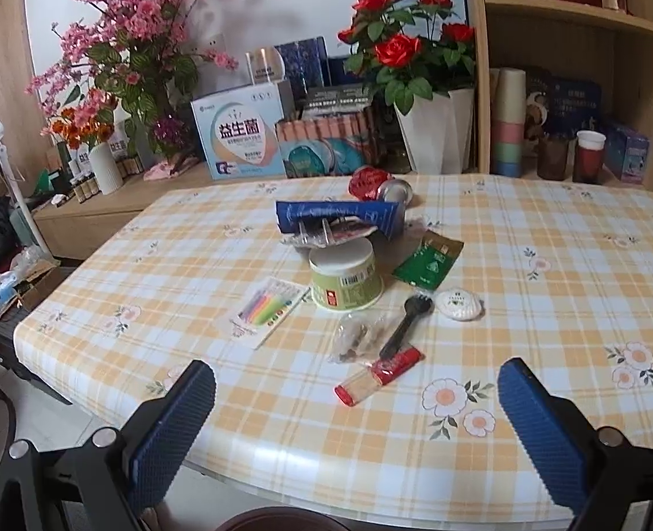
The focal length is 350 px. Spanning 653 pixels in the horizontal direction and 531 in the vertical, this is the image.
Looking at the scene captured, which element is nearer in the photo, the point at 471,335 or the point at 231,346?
the point at 471,335

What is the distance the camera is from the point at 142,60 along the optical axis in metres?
0.86

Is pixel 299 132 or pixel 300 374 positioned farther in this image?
pixel 299 132

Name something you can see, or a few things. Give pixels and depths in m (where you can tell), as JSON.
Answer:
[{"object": "blue box", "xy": [338, 214], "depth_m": 0.398}, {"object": "clear wrapper", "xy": [358, 337]}, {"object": "green sachet", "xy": [430, 260], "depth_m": 0.415}, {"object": "crayon card", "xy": [269, 309], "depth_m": 0.413}, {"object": "green paper cup", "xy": [346, 276], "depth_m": 0.370}, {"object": "black spoon", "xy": [407, 325], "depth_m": 0.343}]

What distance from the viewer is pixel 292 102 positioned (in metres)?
0.82

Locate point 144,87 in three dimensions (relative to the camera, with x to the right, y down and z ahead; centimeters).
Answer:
(-61.6, -58.2, 95.6)

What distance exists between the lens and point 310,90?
33.04 inches

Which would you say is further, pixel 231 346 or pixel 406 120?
pixel 406 120

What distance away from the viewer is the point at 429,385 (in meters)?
0.29

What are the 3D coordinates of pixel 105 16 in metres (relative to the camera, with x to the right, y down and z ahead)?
(-0.705, -0.756, 0.723)

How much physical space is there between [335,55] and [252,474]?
1.03 m

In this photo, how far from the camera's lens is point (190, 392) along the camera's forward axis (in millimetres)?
95

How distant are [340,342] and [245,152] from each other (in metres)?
0.68

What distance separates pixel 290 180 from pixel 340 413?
56.5cm

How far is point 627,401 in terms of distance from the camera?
0.21 metres

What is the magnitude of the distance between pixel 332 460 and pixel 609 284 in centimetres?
37.6

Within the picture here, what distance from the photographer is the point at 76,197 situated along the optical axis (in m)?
1.32

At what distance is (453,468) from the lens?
8.78 inches
